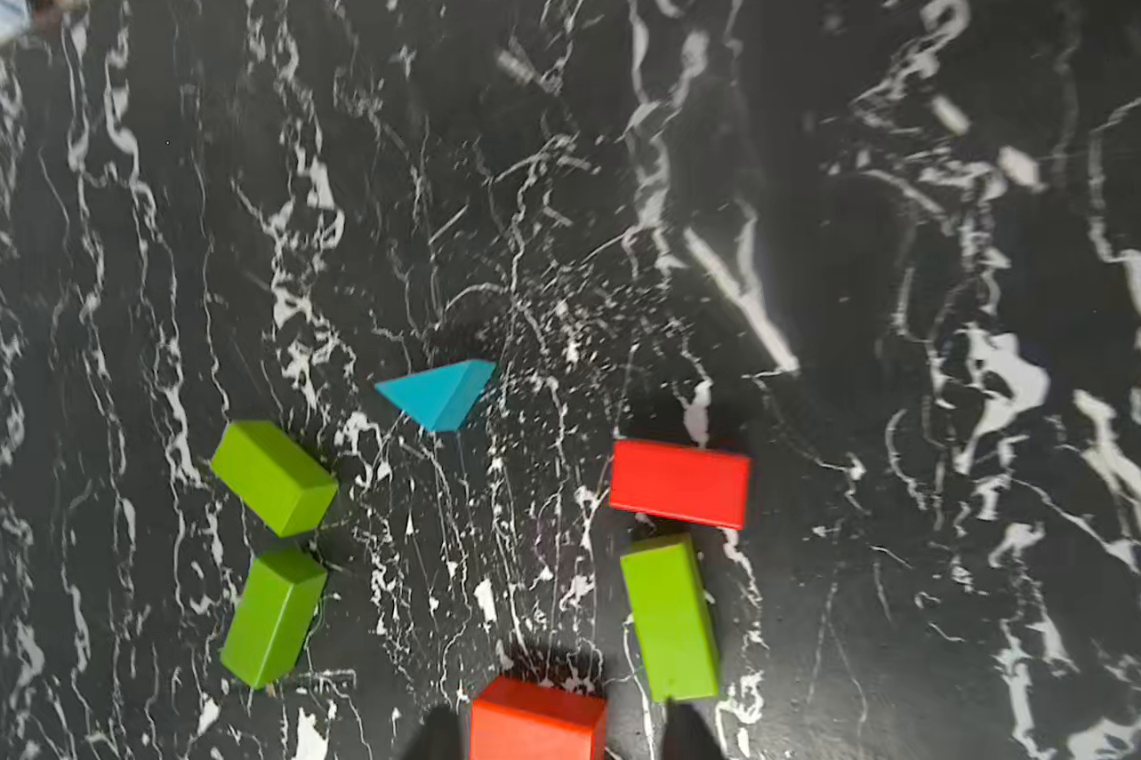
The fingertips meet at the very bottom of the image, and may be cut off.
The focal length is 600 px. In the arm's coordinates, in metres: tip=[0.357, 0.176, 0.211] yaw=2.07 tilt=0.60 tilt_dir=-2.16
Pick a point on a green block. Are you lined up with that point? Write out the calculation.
Green block: at (659, 567)
Spot straight below the gripper: (698, 539)
Offset right in the image ~ -0.014 m
Offset up in the image ~ -0.009 m
Image right, in the arm's axes = (cos(yaw), sin(yaw)) = (cos(2.07), sin(2.07)) = (-0.479, 0.878)
Image up, in the arm's axes = (-sin(yaw), cos(yaw)) = (-0.878, -0.479)
Move = offset right * image right + offset up * image up = -0.014 * (-0.479, 0.878) + (-0.009) * (-0.878, -0.479) = (0.015, -0.008) m
New position = tip + move = (0.357, 0.176) + (0.015, -0.008) = (0.372, 0.168) m
Length of the move = sqrt(0.015**2 + (-0.008)**2) = 0.017 m
Lined up (within 0.02 m)? 0.017 < 0.02, so yes
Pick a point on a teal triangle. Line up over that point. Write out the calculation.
Teal triangle: at (434, 396)
Spot straight below the gripper: (698, 539)
Offset right in the image ~ -0.125 m
Offset up in the image ~ 0.060 m
Image right, in the arm's axes = (cos(yaw), sin(yaw)) = (cos(2.07), sin(2.07)) = (-0.479, 0.878)
Image up, in the arm's axes = (-sin(yaw), cos(yaw)) = (-0.878, -0.479)
Move = offset right * image right + offset up * image up = -0.125 * (-0.479, 0.878) + 0.060 * (-0.878, -0.479) = (0.007, -0.138) m
New position = tip + move = (0.357, 0.176) + (0.007, -0.138) = (0.364, 0.038) m
Length of the move = sqrt(0.007**2 + (-0.138)**2) = 0.138 m
Lined up to begin with (within 0.02 m)? 0.138 >= 0.02, so no
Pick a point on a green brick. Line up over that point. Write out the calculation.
Green brick: at (285, 578)
Spot straight below the gripper: (698, 539)
Offset right in the image ~ -0.215 m
Offset up in the image ~ -0.030 m
Image right, in the arm's axes = (cos(yaw), sin(yaw)) = (cos(2.07), sin(2.07)) = (-0.479, 0.878)
Image up, in the arm's axes = (-sin(yaw), cos(yaw)) = (-0.878, -0.479)
Move = offset right * image right + offset up * image up = -0.215 * (-0.479, 0.878) + (-0.030) * (-0.878, -0.479) = (0.129, -0.174) m
New position = tip + move = (0.357, 0.176) + (0.129, -0.174) = (0.486, 0.002) m
Length of the move = sqrt(0.129**2 + (-0.174)**2) = 0.217 m
Lined up to begin with (within 0.02 m)? 0.217 >= 0.02, so no
